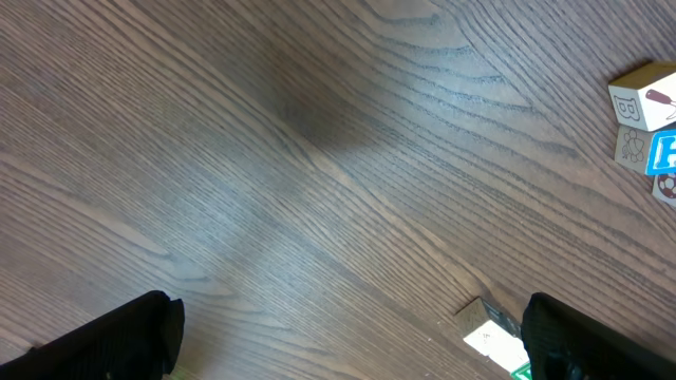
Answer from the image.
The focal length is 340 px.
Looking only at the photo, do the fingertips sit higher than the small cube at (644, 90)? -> no
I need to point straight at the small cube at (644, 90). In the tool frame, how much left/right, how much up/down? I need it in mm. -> 186 millimetres to the right, 36 millimetres up
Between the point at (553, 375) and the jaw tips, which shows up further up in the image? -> the jaw tips
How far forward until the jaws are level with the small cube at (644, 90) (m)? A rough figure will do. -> 0.14 metres
